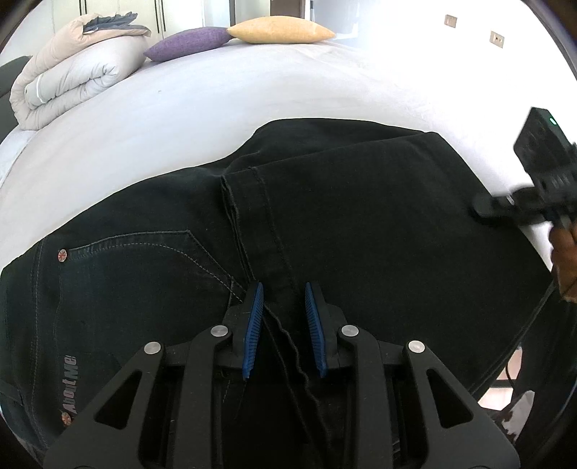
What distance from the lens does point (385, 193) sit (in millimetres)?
160

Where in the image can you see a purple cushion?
[190,42]

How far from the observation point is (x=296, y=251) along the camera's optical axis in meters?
0.130

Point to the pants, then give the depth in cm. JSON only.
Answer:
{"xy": [360, 223], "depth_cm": 14.3}

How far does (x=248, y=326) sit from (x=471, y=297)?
15.7 cm

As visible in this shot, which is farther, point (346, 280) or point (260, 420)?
point (346, 280)

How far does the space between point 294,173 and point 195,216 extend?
0.078 metres

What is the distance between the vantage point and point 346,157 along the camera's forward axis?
0.574 ft

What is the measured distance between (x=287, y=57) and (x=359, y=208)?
1.886 feet

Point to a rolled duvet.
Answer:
[68,75]

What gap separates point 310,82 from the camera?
0.350 meters

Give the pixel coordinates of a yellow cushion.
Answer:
(281, 31)

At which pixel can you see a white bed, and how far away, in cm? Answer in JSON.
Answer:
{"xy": [223, 90], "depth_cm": 33.0}

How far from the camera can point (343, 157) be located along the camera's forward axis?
174 millimetres

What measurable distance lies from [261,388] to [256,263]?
2.73 inches

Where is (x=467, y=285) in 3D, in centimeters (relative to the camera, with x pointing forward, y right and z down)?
(12.3, 13.6, 3.8)

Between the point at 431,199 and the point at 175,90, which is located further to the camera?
the point at 175,90

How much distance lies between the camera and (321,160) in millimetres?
170

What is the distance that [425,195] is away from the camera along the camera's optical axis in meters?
0.163

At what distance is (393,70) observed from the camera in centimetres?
45.4

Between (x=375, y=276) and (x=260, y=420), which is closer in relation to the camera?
(x=260, y=420)

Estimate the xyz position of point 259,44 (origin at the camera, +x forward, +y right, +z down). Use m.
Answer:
(0.617, -0.098, -0.720)
